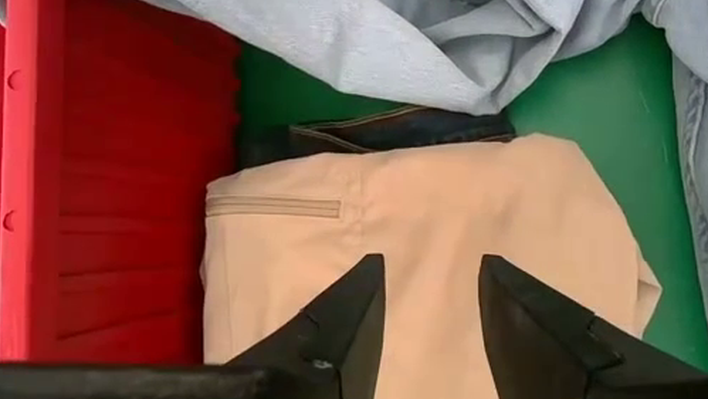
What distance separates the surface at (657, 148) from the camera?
291 mm
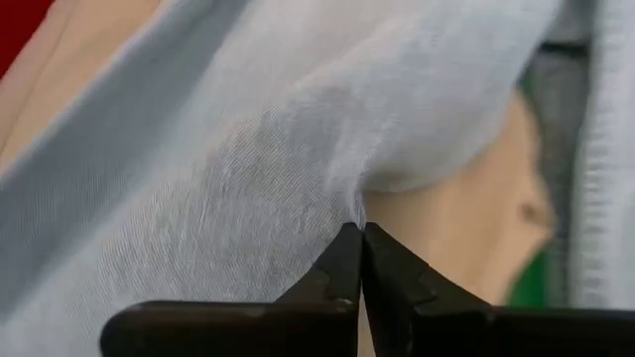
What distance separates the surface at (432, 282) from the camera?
65 mm
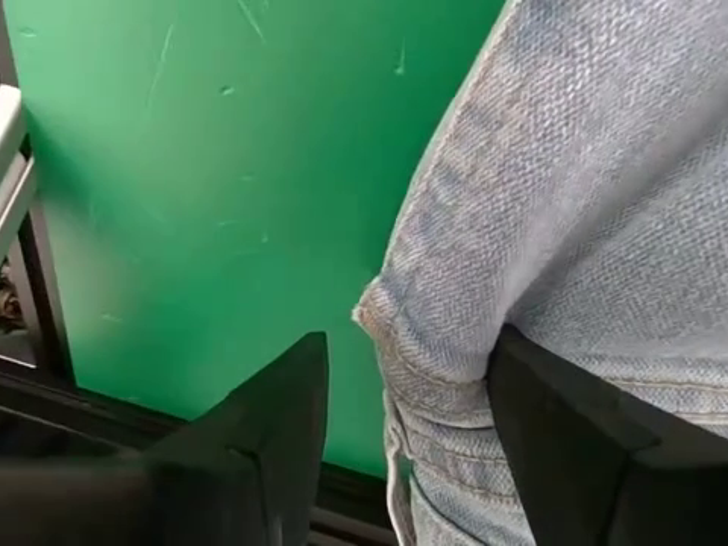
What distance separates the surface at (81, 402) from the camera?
165 mm
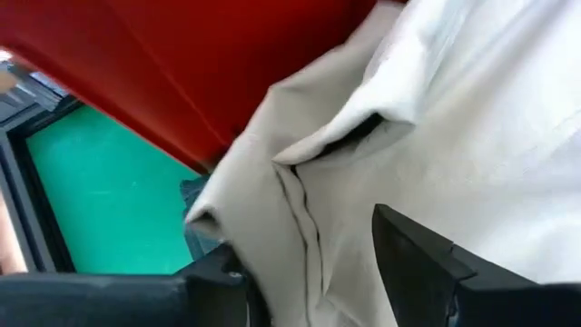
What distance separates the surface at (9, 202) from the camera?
245 mm
